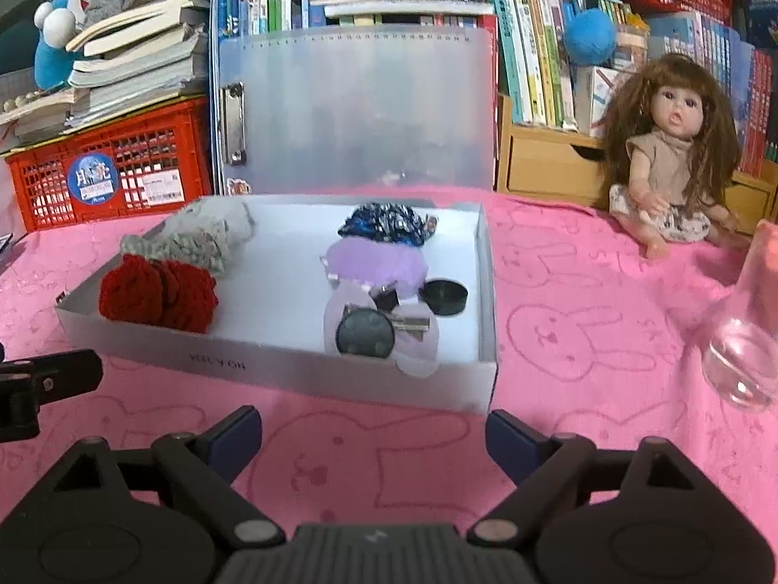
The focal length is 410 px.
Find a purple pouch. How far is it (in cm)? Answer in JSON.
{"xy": [377, 264], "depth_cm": 26.9}
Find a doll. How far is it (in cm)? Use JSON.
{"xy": [664, 156], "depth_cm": 35.8}
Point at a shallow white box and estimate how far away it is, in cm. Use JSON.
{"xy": [294, 357], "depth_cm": 20.2}
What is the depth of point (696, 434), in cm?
17.5
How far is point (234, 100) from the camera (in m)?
0.410
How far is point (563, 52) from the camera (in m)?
0.431
